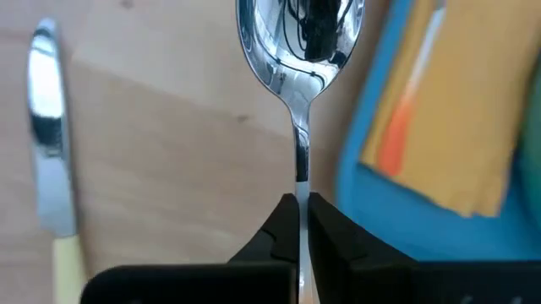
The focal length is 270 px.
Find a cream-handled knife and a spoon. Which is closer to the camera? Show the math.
Cream-handled knife: pixel (49, 127), depth ≈ 13.9 cm
Spoon: pixel (297, 33), depth ≈ 9.2 cm
Compare the depths: 9.2 < 13.9
Closer: spoon
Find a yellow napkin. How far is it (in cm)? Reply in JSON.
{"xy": [467, 112], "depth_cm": 20.9}
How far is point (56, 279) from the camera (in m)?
0.15
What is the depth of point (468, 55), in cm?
20.6
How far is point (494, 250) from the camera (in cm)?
23.0
